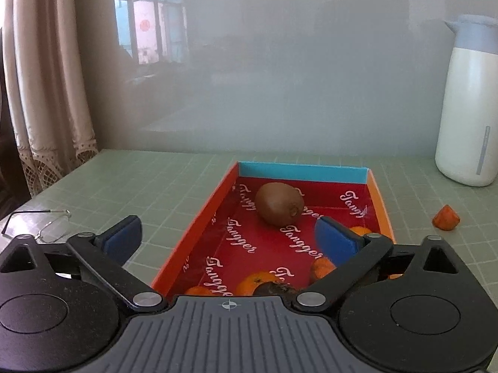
If the robot collected items in top-down order as shown in the photo, which of the dark fruit located at (273, 288) or the brown kiwi would be collected later?
=> the dark fruit
Is the sign of range_to(the brown kiwi) minus range_to(the dark fruit located at (273, 288)) positive or negative?
=> positive
